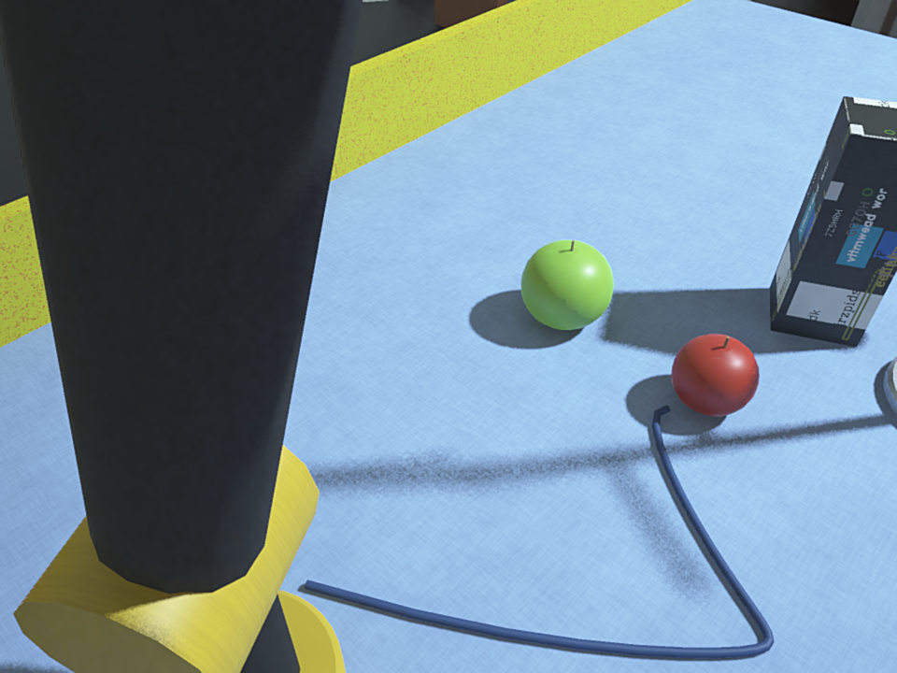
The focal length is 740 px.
the box @ (x=843, y=231) distance to camera:
22.8 in.
extra camera distance the surface at (x=861, y=308) compared to the surface at (x=92, y=531):
14.3 in.
d_depth(the surface at (x=382, y=600), the surface at (x=264, y=447)):
9.6 in.
the surface at (x=382, y=600)–the surface at (x=264, y=447) distance:
10.9 in.
est. distance the surface at (x=303, y=615) to the box @ (x=843, y=231):
19.2 in.
the surface at (x=831, y=312) to the surface at (x=92, y=531) dist:
23.3 in.
distance from camera to the surface at (x=303, y=615):
16.9 in.
the surface at (x=70, y=585) ↔ the surface at (x=861, y=308) distance:
24.0 in.
